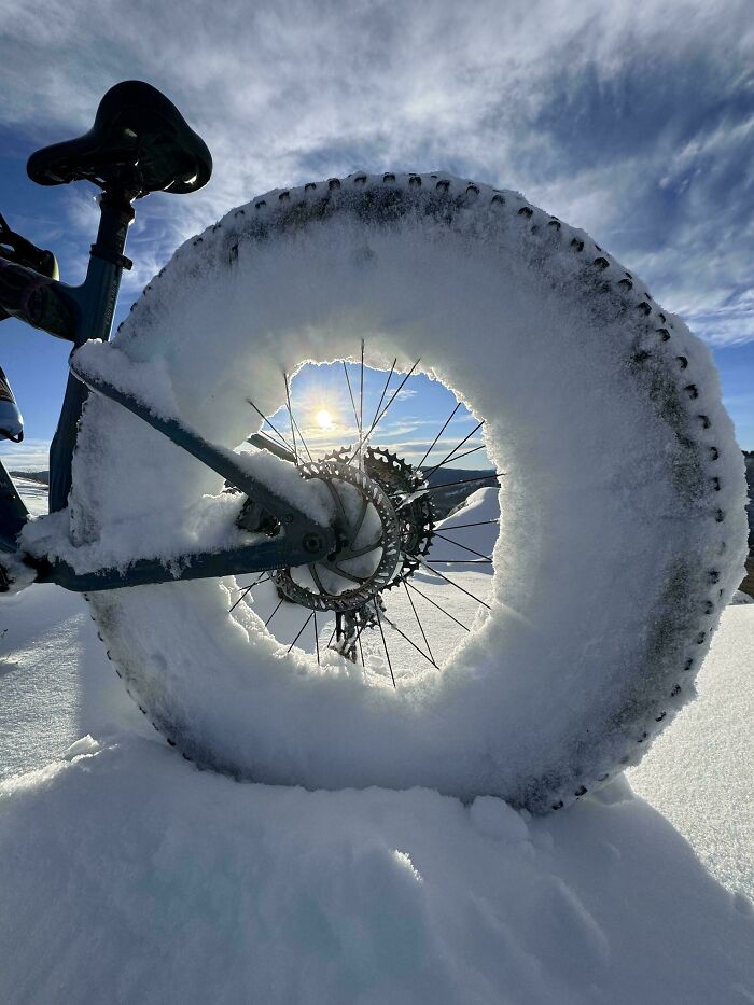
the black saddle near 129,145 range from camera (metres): 0.705
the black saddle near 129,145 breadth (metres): 0.150
